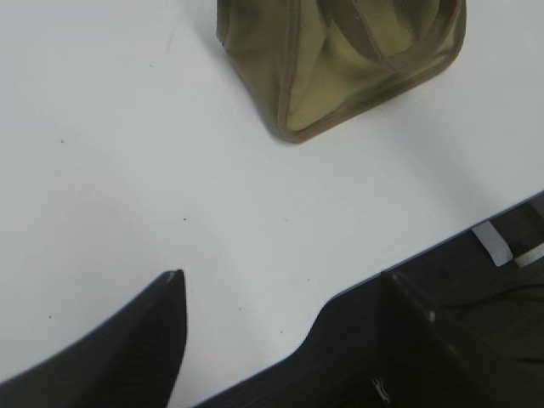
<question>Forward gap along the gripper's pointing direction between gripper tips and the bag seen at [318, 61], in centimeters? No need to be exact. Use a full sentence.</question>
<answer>In the gripper's forward direction, the gap from the tips to the bag seen at [318, 61] measures 22 cm.</answer>
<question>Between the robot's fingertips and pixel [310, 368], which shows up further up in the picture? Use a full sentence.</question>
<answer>In the picture, the robot's fingertips appear further up.</answer>
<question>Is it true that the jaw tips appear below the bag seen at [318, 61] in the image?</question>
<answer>Yes.</answer>
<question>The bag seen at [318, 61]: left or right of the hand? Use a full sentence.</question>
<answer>Aligning the TCP with the bag seen at [318, 61] requires a shift to the right.</answer>
